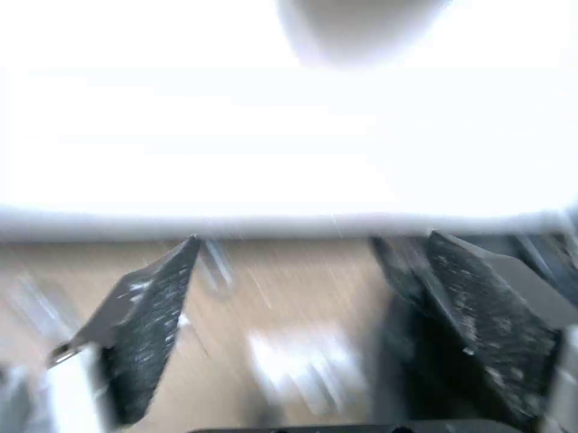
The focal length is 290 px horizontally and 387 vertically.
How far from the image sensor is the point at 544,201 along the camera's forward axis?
2.054 ft

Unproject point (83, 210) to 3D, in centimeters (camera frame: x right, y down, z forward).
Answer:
(-33.0, -1.2, 46.9)

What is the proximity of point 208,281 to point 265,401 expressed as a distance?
0.662 feet

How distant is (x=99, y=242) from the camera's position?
1.660ft

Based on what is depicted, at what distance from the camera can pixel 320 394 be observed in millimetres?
462

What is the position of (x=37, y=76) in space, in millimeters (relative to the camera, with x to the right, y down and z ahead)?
(-315, -135, 365)

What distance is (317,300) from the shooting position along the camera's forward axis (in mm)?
567

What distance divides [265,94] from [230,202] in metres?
0.157

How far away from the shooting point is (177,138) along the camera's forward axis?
0.435 meters

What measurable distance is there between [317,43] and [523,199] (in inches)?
20.83

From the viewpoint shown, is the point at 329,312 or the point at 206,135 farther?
the point at 329,312

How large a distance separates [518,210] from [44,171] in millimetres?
883

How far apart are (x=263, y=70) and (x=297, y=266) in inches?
11.86

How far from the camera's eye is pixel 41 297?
493mm

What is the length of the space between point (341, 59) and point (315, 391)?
0.378 m

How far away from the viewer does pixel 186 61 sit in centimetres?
38.4

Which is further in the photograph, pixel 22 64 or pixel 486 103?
pixel 486 103

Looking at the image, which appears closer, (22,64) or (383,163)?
(22,64)

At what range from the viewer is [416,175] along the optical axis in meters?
0.537

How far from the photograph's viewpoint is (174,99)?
0.406 m

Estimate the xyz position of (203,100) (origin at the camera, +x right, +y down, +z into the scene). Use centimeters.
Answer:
(-11.9, -12.6, 41.3)
